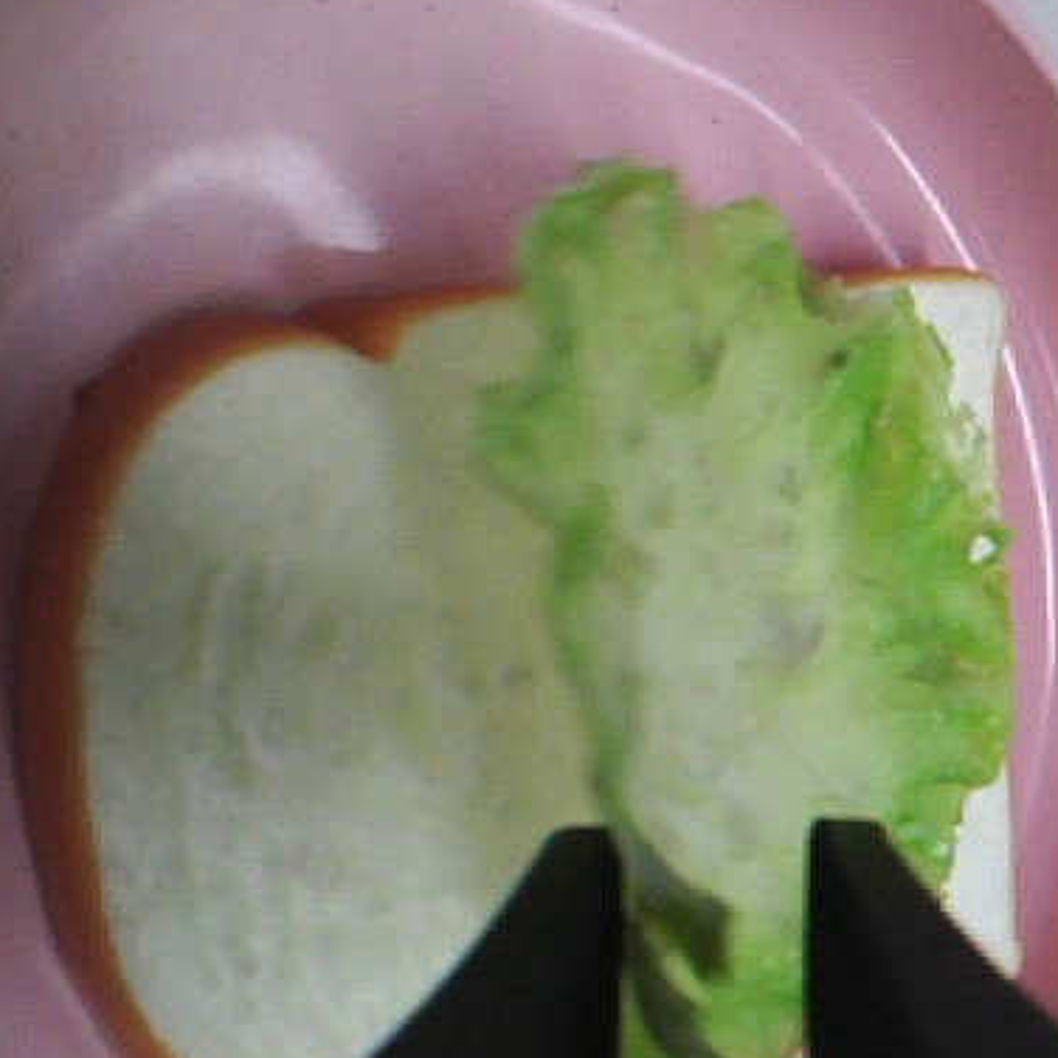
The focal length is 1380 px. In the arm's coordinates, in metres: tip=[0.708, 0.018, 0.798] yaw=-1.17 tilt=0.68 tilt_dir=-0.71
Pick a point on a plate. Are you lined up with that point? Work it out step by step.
Plate: at (83, 142)
Spot straight below the gripper: (494, 823)
Error right in the image: about -0.035 m
Error up in the image: about 0.070 m
Image right, in the arm's axes = (cos(yaw), sin(yaw)) = (cos(-1.17), sin(-1.17)) = (0.390, -0.921)
Image up, in the arm's axes = (-sin(yaw), cos(yaw)) = (0.921, 0.390)
Move = error right * image right + error up * image up = -0.035 * (0.390, -0.921) + 0.070 * (0.921, 0.390) = (0.051, 0.060) m
Target = tip + move = (0.708, 0.018) + (0.051, 0.060) = (0.759, 0.078) m
Length of the move = sqrt(0.051^2 + 0.060^2) = 0.079 m
Lined up (within 0.02 m)? 0.079 >= 0.02, so no
